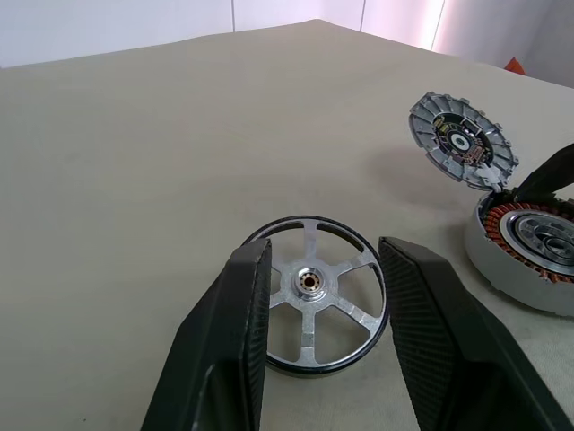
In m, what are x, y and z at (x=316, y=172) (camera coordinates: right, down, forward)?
(0.024, -0.039, 0.308)

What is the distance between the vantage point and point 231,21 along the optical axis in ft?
2.247

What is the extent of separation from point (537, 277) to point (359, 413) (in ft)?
0.409

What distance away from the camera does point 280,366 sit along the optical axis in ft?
0.543

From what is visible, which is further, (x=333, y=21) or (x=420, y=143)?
(x=333, y=21)

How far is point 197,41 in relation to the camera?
62.4 centimetres

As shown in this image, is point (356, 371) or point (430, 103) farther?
point (430, 103)

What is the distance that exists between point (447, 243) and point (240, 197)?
15.5cm

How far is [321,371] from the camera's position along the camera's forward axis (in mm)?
167

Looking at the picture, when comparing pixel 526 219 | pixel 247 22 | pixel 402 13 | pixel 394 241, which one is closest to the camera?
pixel 394 241

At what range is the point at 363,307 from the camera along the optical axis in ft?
0.661

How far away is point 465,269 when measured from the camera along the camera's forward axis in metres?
0.232

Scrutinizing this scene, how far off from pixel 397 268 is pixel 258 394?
4.5 cm

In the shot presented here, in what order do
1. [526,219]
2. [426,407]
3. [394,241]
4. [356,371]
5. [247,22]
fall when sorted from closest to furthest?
1. [426,407]
2. [394,241]
3. [356,371]
4. [526,219]
5. [247,22]

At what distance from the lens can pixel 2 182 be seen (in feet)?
0.904

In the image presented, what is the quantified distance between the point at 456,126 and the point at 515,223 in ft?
0.301

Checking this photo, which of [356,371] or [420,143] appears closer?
[356,371]

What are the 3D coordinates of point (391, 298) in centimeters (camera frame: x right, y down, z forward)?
(2.8, 2.2, 9.8)

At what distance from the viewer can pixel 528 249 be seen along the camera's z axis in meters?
0.216

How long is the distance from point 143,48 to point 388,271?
2.074 feet

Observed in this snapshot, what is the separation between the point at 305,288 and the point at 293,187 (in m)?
0.125

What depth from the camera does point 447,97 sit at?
0.287 meters

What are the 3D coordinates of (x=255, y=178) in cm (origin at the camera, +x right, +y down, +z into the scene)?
(-2.8, -3.3, 29.6)
